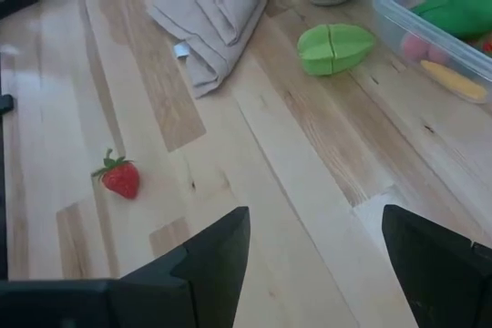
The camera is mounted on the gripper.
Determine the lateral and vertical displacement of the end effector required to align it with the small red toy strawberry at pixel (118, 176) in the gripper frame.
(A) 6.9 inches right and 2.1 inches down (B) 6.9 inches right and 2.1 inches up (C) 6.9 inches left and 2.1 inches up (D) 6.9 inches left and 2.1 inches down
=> (D) 6.9 inches left and 2.1 inches down
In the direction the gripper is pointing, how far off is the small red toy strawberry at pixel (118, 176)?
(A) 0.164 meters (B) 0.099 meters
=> (A) 0.164 meters
